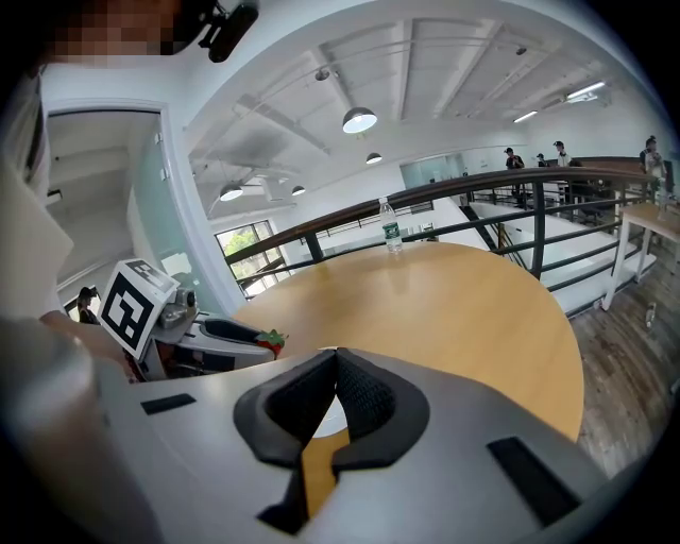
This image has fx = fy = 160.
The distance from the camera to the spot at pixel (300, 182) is 5.71 meters.
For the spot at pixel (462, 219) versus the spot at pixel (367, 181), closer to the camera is the spot at pixel (462, 219).
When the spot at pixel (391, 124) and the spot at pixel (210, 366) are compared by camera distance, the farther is the spot at pixel (391, 124).
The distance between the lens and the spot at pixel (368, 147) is 4.99 meters.
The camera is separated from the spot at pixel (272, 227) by 5.95 meters.
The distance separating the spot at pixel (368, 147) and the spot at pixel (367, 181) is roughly 1.28 meters.
